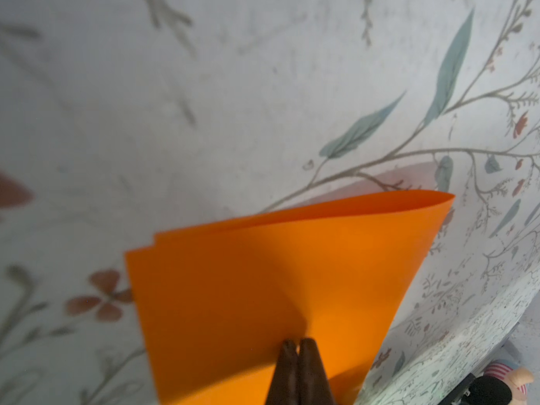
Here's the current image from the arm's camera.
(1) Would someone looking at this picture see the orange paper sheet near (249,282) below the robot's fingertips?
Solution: no
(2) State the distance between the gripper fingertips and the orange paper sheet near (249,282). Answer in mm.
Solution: 42
